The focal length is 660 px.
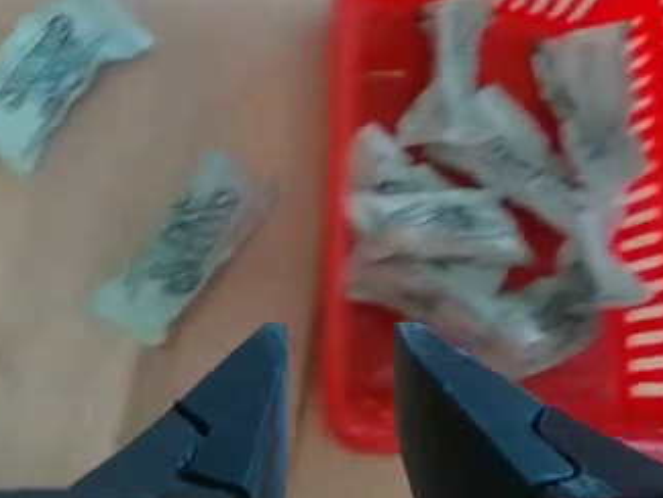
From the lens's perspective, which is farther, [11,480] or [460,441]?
[11,480]

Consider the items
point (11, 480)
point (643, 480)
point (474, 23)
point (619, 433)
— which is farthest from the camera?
point (474, 23)

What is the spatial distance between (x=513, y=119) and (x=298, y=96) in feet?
0.209

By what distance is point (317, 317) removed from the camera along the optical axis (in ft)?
0.592

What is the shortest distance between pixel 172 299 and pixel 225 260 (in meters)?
0.018

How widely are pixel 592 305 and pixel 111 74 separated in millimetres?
145

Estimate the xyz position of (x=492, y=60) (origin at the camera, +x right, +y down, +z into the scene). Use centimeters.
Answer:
(5.1, -6.0, 21.4)

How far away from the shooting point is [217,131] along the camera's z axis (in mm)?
188

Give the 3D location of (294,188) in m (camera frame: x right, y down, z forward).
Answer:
(-0.011, -0.017, 0.189)

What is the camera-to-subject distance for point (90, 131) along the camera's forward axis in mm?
179

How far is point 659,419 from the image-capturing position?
17.6 centimetres

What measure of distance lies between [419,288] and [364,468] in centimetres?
4.9

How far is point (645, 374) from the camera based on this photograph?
0.610 ft

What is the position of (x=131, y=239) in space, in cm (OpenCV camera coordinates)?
(-5.3, -0.2, 17.4)

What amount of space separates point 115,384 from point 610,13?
0.184m

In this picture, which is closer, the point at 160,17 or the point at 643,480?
the point at 643,480

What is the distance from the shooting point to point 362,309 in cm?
17.8

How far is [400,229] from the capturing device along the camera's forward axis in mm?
166

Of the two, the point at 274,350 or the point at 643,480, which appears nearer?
the point at 643,480

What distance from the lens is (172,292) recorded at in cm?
16.4

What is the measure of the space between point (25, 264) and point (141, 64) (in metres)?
0.066

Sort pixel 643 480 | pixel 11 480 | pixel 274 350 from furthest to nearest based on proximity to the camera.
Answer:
pixel 11 480 > pixel 274 350 > pixel 643 480

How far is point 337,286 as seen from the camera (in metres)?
0.127
